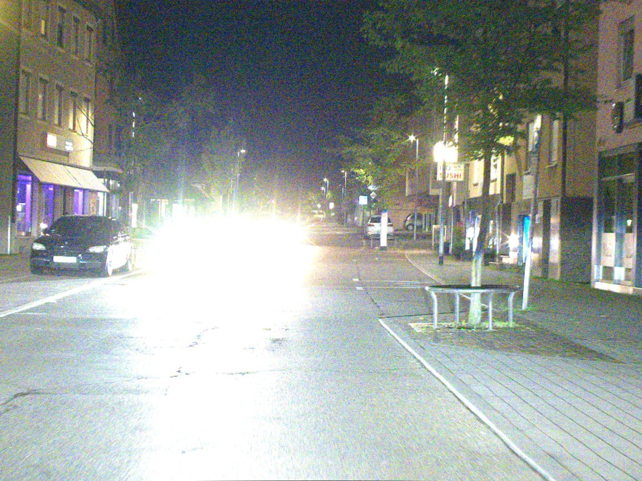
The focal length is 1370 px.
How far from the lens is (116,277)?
3270 cm

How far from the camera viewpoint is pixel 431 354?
52.1ft

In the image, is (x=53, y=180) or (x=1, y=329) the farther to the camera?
(x=53, y=180)

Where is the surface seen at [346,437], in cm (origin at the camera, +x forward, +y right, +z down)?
(994, 18, 142)

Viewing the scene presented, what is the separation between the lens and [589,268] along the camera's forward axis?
33.1 metres

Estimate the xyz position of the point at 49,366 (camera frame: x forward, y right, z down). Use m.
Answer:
(14.24, -2.81, 1.30)

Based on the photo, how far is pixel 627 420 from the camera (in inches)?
417

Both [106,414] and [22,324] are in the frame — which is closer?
[106,414]

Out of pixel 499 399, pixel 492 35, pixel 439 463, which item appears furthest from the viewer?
pixel 492 35

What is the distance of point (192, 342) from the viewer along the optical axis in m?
17.3

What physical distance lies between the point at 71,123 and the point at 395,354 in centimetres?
3538

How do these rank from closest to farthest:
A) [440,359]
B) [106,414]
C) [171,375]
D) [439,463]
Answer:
[439,463] → [106,414] → [171,375] → [440,359]

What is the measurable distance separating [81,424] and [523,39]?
35.1 ft

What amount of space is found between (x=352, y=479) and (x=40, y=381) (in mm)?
5280

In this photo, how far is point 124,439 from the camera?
9.78 meters

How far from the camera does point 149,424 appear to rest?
33.9ft

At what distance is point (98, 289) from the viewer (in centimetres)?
2788

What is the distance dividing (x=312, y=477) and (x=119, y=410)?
3.16m

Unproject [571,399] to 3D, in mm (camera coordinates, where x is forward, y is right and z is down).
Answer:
(11767, 2139, 1354)

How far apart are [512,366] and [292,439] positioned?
518cm

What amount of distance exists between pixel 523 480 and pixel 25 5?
38.1 m

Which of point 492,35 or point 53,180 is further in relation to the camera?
point 53,180

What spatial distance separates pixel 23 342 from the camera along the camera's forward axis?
1676 cm
